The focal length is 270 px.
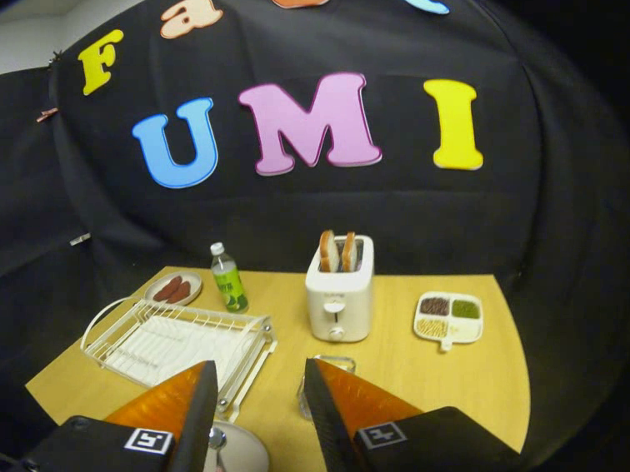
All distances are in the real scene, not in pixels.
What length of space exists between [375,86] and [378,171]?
0.907ft

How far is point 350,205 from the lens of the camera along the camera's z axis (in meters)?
0.777

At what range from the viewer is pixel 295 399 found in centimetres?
39.0

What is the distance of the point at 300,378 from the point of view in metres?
0.440

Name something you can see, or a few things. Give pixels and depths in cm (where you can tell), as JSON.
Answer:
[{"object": "plate", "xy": [241, 460], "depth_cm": 26.2}, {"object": "white wire dish rack", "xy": [173, 337]}, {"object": "spoon", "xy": [217, 439], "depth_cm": 29.1}, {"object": "table", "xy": [453, 379], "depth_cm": 38.7}, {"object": "small clear basket", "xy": [349, 365]}]

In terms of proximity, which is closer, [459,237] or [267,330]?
[267,330]

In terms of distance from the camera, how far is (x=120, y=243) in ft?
3.155

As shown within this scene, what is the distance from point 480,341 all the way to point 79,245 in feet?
4.750

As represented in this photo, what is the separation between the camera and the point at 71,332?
75.2cm

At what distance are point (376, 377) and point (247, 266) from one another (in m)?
0.638

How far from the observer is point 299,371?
0.457 meters

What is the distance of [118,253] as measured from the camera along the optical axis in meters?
0.983

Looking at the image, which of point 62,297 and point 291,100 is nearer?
point 291,100

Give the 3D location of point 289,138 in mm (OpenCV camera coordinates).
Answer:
(-59, -309, 710)

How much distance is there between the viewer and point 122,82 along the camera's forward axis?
65.0 centimetres

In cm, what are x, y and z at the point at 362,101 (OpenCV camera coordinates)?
(14.2, -40.5, 63.8)

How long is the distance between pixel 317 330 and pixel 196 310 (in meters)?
0.278
